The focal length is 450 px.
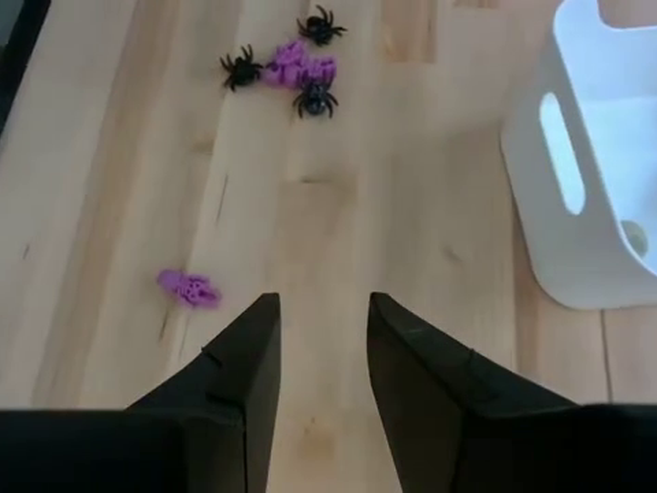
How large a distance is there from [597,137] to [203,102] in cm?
23.8

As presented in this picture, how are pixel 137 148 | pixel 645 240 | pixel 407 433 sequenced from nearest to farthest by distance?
pixel 407 433 → pixel 645 240 → pixel 137 148

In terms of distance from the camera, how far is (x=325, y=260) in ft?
0.811

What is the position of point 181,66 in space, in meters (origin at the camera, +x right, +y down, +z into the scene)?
(-0.097, -0.119, 0.285)

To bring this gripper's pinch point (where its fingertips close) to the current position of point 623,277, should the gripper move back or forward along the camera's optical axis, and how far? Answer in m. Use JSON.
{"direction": "forward", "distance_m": 0.071}

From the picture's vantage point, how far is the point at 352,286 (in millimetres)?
243

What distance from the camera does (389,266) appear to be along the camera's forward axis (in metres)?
0.247

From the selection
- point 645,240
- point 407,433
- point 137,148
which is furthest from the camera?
point 137,148

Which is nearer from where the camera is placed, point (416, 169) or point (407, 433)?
point (407, 433)

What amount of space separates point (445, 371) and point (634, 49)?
0.252 m

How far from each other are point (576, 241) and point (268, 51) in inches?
8.40

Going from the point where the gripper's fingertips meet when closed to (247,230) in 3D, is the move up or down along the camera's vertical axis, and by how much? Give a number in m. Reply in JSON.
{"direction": "up", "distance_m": 0.027}

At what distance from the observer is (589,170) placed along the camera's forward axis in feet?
0.603

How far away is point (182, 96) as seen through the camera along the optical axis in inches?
10.95

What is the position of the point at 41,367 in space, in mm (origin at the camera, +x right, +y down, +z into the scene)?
(-152, 64, 223)

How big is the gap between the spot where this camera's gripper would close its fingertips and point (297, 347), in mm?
128

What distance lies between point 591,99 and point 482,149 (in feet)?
0.233

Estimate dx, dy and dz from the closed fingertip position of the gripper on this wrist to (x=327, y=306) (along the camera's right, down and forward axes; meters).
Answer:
(-0.002, 0.014, 0.129)

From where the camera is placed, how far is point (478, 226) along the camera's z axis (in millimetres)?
256

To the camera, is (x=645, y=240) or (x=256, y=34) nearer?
(x=645, y=240)

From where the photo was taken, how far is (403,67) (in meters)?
0.289

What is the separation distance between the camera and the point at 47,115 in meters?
0.271

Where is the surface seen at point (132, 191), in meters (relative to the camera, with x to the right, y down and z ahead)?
(-0.117, -0.033, 0.256)

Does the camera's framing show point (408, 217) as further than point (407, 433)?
Yes

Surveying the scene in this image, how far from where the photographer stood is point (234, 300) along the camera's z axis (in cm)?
23.8

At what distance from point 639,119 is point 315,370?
0.239m

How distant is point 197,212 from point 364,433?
0.149 m
